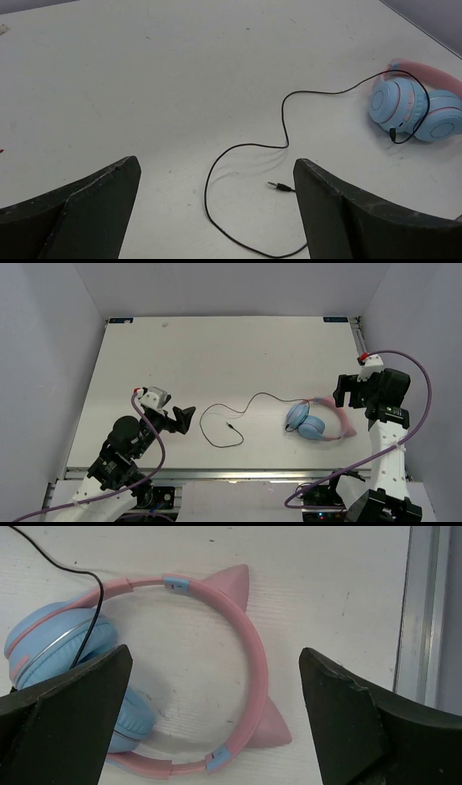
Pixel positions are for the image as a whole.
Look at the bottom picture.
Prompt: Distance of the pink headband @ [248, 637] from the lens?
Response: 28.2 centimetres

Prompt: The gripper needs to line up with the pink headband @ [248, 637]; what side-to-side move does that take?
Response: 2.4 centimetres right

